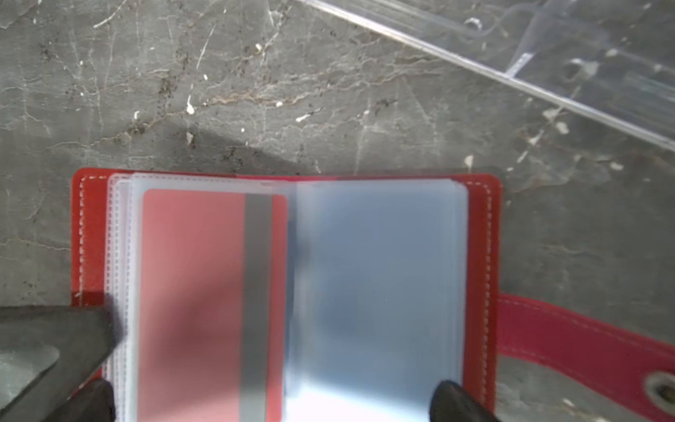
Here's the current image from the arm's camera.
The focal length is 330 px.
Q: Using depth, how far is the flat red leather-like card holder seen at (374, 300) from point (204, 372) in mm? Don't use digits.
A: sixty-five millimetres
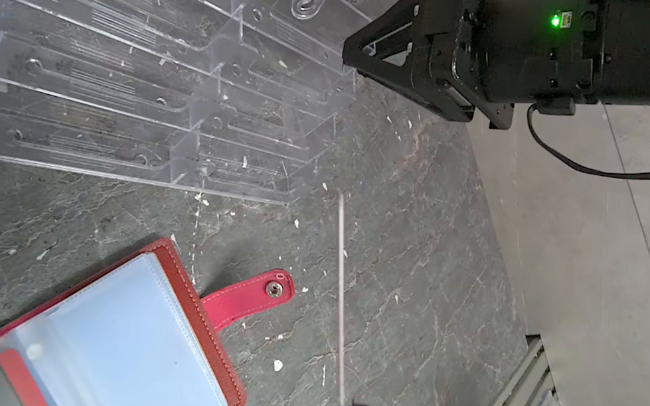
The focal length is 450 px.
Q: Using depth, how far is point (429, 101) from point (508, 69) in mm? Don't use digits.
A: forty-four millimetres
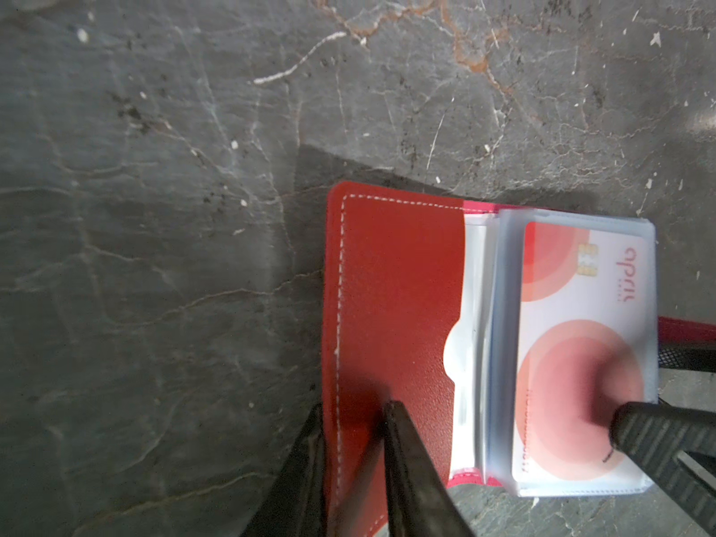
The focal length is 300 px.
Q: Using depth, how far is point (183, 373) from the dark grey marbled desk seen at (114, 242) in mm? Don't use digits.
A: thirty-six millimetres
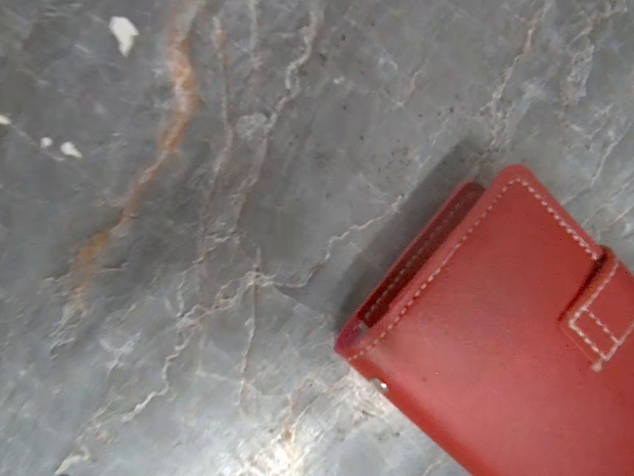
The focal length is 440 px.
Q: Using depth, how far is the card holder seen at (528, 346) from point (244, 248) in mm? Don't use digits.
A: ninety-eight millimetres
